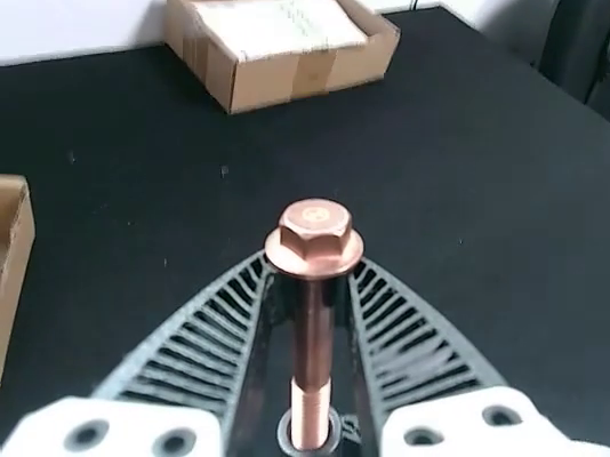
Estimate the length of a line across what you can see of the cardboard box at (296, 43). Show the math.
True size: about 19.8 cm
Endpoints: (174, 51), (398, 38)
Size in pixels = sqrt((398 - 174)^2 + (51 - 38)^2) = 224 px
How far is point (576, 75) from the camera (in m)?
0.696
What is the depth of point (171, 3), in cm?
41.4
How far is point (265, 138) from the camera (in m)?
0.409
